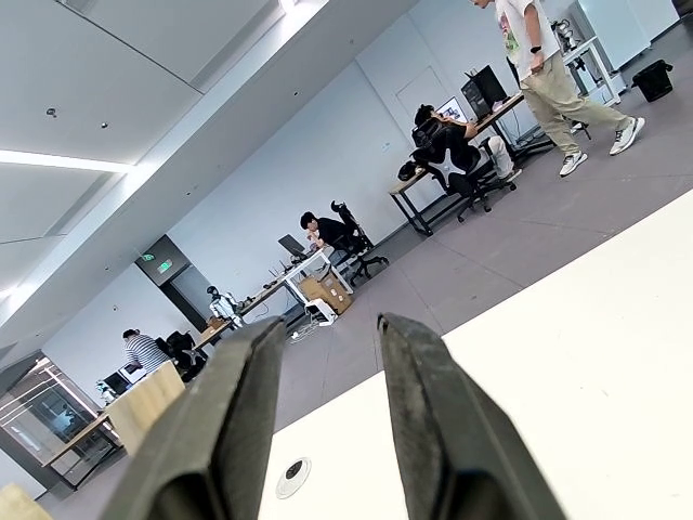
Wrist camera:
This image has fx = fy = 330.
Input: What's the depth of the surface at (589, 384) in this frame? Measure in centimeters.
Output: 27.1 cm
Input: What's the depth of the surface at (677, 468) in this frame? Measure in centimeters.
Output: 18.7 cm
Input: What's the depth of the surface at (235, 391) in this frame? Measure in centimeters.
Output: 6.4 cm
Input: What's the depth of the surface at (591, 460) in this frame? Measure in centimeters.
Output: 22.5 cm
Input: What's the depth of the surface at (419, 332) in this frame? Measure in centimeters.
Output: 7.7 cm
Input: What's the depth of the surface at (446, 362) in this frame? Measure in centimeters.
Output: 6.8 cm
